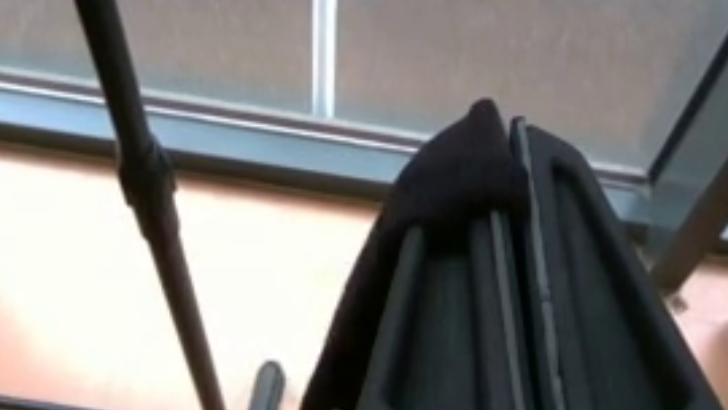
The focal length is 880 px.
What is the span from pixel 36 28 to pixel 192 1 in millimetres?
311

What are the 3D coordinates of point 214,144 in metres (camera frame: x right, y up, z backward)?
(-0.243, 0.100, -1.492)

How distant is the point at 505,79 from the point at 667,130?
11.33 inches

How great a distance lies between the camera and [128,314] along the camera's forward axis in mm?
1417

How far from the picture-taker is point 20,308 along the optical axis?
1.43m

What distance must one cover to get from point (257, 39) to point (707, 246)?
77.8 cm

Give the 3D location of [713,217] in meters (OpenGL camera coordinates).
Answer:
(0.514, -0.019, -1.237)

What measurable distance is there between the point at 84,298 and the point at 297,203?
37.4 cm

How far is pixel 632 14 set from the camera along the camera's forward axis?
120.7 cm

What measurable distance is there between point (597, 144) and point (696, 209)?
0.26m

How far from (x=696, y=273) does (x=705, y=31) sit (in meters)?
0.45

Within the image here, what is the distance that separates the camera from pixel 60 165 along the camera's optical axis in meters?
1.55

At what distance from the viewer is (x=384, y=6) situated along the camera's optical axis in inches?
50.60

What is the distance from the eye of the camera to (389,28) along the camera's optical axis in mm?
1322

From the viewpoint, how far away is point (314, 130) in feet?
4.98

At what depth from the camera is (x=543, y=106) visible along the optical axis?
1.41m

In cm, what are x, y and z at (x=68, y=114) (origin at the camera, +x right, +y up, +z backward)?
(-50.2, 15.5, -155.7)

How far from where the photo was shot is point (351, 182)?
1484mm
